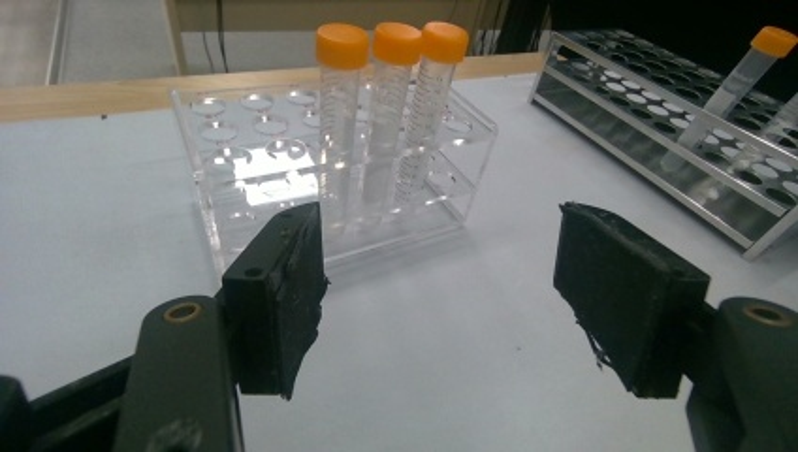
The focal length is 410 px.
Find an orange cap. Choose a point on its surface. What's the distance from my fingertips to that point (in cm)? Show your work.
Where the fingertips would meet: pixel (435, 233), depth ≈ 11.2 cm
Orange cap: pixel (341, 38), depth ≈ 15.5 cm
Ahead = object depth − fingertip depth = 15.5 − 11.2 = 4.3 cm
Right of the fingertips ≈ -3.2 cm
Down from the fingertips ≈ -7.3 cm
Straight-line distance = √(ahead² + right² + down²) = √(4.3² + (-3.2)² + (-7.3)²) = 9.1 cm
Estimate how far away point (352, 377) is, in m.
0.184
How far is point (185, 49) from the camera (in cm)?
133.2
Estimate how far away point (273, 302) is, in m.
0.071
